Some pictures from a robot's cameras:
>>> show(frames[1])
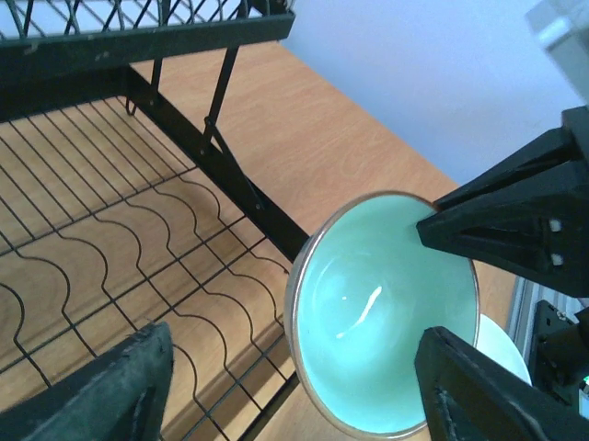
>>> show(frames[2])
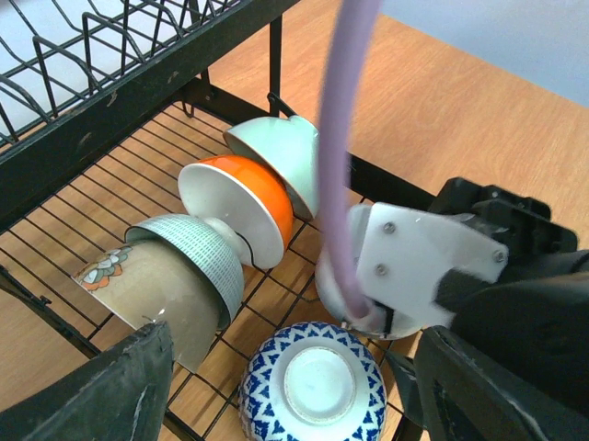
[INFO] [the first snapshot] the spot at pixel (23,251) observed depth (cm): 32.8
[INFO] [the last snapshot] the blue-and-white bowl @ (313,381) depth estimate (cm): 24.4
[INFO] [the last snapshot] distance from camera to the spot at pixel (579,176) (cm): 46.6
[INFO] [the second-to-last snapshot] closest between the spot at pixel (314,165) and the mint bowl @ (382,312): mint bowl @ (382,312)
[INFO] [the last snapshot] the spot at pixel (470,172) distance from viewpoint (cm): 45.8
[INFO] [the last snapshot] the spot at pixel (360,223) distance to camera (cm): 16.5
